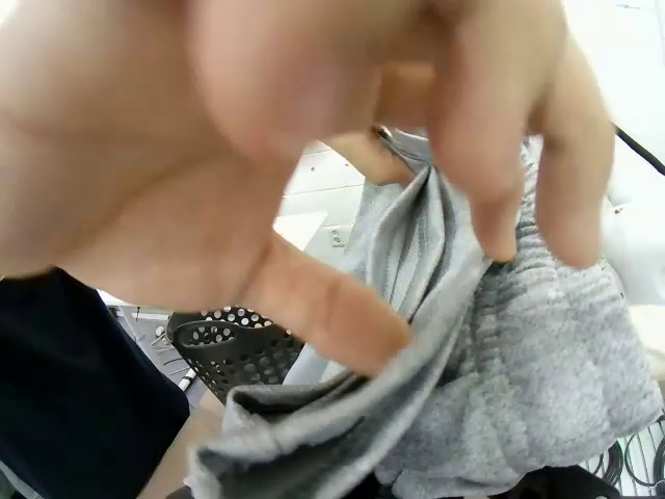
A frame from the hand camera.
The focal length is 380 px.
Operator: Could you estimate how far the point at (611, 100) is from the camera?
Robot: 1198 millimetres
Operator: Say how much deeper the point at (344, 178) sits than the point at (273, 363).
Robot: 1187 millimetres
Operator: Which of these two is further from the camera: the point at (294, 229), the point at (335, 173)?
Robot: the point at (335, 173)
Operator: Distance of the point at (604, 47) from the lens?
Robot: 1107 millimetres
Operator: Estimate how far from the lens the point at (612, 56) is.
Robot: 1110 millimetres
